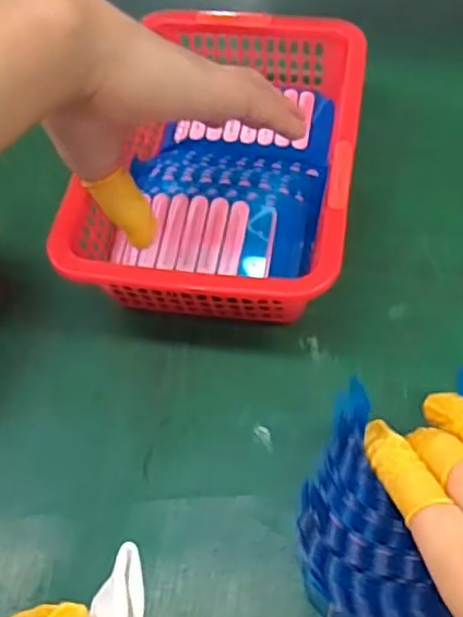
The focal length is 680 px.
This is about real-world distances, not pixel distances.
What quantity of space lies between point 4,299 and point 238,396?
166 mm

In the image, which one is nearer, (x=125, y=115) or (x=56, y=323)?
(x=125, y=115)

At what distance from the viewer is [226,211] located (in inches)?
15.29

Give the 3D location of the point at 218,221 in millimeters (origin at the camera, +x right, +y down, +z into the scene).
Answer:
(-7, -49, 385)

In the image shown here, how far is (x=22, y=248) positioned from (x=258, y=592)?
0.268 meters

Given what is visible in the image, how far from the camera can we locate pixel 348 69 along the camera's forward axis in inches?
17.05

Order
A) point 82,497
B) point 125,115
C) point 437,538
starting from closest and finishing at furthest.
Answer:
point 437,538 → point 125,115 → point 82,497

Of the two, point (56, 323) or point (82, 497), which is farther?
point (56, 323)

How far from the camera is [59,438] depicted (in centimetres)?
38.4

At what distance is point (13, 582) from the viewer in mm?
340

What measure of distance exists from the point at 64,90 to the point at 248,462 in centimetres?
20.6

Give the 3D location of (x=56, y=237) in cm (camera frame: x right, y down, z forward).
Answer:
(-9.4, -3.8, 37.4)

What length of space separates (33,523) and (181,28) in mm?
333

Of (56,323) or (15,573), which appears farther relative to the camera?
(56,323)

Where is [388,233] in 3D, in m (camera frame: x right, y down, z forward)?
(0.101, -0.048, 0.433)

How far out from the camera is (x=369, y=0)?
0.628 meters

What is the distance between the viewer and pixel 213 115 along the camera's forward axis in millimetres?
306

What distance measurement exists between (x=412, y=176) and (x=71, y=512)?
29.9cm

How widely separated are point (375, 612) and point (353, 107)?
287 millimetres

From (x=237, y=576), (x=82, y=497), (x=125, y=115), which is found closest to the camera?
(x=125, y=115)

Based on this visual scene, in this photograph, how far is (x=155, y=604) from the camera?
32.4cm

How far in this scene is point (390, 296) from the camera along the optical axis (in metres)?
0.410

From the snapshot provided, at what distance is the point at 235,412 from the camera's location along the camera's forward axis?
378 mm
